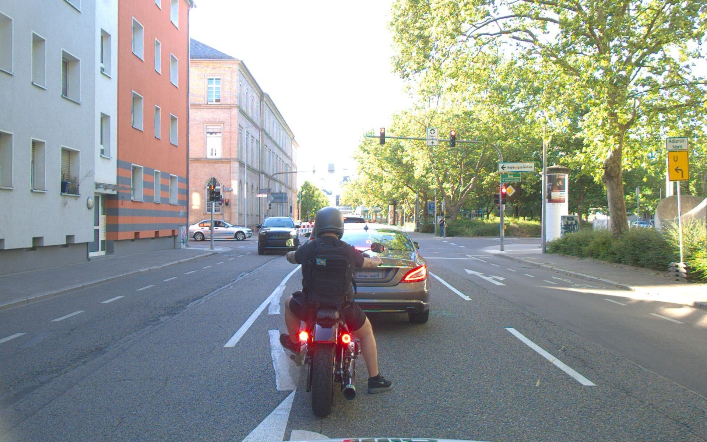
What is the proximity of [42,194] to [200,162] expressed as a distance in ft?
106

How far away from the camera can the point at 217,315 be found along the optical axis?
9.68 meters

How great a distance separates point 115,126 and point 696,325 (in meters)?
19.4

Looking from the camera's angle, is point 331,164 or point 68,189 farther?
point 331,164

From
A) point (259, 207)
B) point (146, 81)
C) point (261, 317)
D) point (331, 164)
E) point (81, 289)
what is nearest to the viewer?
point (261, 317)

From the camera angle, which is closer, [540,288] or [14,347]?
[14,347]

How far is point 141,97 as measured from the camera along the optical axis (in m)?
24.2

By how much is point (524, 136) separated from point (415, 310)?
50.9 metres

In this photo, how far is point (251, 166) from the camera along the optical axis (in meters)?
55.7

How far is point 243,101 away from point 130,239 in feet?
97.9

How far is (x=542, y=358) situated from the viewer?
6729mm

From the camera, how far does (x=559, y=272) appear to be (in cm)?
1894

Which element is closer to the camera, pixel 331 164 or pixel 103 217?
pixel 103 217

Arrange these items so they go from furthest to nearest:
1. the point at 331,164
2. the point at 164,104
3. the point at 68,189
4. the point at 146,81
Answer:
the point at 331,164 → the point at 164,104 → the point at 146,81 → the point at 68,189

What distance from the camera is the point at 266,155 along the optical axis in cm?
6327

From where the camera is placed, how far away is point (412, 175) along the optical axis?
69944mm

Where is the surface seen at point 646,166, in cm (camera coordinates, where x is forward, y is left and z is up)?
(2622, -1264, 214)

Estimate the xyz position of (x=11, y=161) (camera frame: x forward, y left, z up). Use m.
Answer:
(14.93, 8.73, 1.35)

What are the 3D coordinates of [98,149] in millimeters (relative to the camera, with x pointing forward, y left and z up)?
(20162, 8839, 2193)

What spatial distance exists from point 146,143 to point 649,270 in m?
19.3

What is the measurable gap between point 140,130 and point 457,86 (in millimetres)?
12877

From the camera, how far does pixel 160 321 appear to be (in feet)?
30.1

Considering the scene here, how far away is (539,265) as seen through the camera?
2159cm
